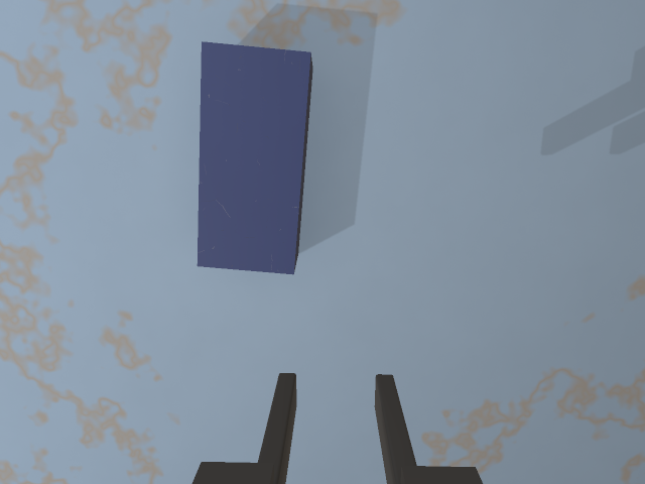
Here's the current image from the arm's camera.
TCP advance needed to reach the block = 0.098 meters.
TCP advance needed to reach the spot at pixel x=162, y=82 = 0.140 meters.
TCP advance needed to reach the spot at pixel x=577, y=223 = 0.148 meters.
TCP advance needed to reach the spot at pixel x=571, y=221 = 0.148 meters.
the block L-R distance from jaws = Left 0.043 meters.
